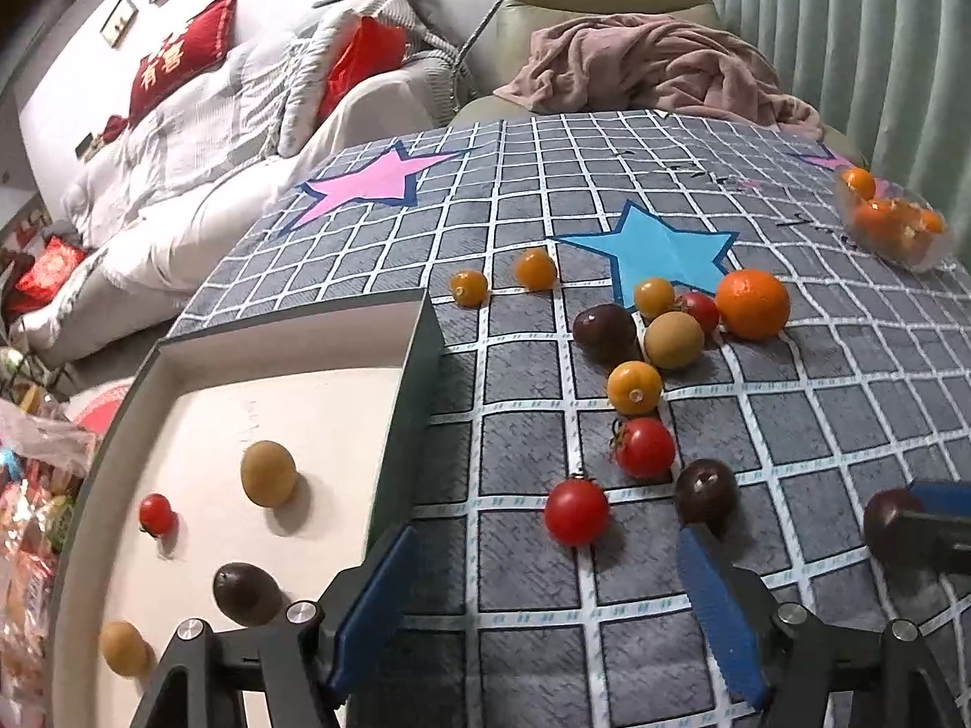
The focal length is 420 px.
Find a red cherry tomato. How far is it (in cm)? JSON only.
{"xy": [578, 511], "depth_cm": 13.2}
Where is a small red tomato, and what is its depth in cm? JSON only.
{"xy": [642, 440], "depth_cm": 14.5}
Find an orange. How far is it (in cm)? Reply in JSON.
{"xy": [752, 299], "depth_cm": 17.7}
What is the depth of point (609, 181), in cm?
31.6
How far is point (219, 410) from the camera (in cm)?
18.7
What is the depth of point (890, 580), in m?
0.117
